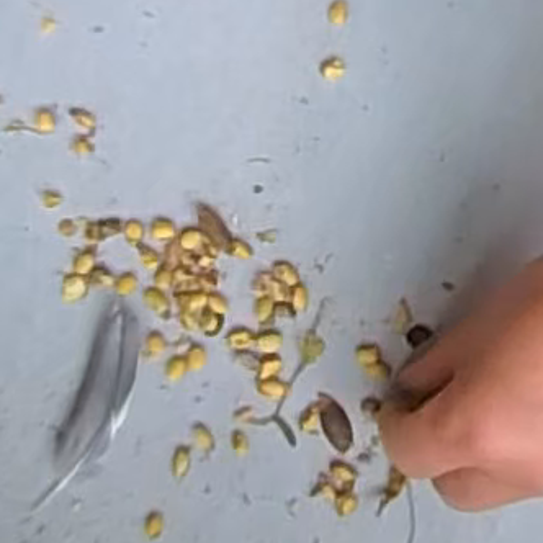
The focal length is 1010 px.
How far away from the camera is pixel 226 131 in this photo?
0.416 metres

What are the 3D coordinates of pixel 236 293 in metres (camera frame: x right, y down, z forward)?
(-0.014, 0.008, 0.404)

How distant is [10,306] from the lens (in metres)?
0.401

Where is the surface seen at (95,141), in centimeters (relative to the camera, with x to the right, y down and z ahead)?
(-7.2, -5.4, 41.2)

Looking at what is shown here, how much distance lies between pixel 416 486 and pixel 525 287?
0.108m

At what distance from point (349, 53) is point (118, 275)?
0.135 meters

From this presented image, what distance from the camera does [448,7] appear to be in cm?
42.8

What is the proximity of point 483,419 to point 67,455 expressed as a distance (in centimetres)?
16.2

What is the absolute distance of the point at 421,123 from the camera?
0.420 meters

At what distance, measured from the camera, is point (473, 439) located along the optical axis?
1.052ft

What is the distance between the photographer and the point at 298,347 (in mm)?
402

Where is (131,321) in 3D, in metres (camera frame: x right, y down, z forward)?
(-0.055, 0.019, 0.398)

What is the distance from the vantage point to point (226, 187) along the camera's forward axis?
0.412m

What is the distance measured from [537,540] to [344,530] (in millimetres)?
74

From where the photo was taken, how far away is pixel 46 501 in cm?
38.8

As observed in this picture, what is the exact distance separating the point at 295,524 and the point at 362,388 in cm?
5.7

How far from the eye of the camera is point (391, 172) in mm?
416

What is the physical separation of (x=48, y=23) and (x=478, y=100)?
0.184m
